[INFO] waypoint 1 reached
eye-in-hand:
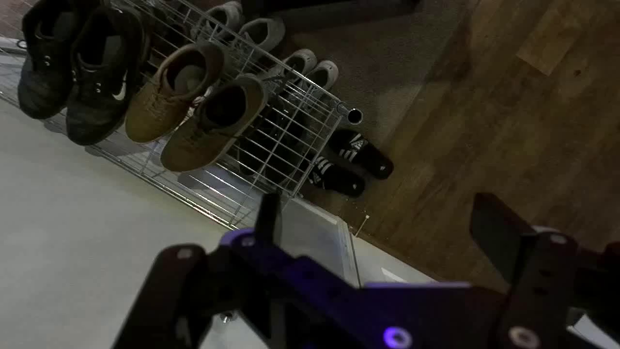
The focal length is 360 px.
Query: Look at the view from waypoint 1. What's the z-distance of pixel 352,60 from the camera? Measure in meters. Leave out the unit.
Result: 1.30
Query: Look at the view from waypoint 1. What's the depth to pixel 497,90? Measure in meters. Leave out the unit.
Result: 1.32
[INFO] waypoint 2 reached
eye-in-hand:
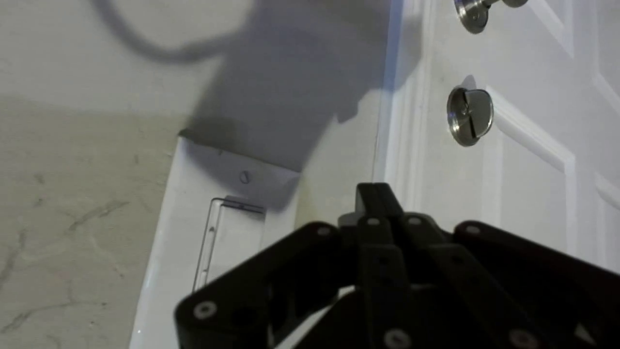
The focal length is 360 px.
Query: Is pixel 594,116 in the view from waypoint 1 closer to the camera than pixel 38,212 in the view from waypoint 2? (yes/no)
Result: No.
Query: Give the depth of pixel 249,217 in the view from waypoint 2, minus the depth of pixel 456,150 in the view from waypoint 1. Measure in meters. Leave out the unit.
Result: -1.19
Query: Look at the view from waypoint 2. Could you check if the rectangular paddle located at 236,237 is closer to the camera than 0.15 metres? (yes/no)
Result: No.
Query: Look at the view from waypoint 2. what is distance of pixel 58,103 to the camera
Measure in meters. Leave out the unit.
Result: 0.15
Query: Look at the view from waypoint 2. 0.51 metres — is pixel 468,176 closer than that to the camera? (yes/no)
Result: Yes.
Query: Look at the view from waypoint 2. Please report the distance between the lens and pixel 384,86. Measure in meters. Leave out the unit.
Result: 0.29
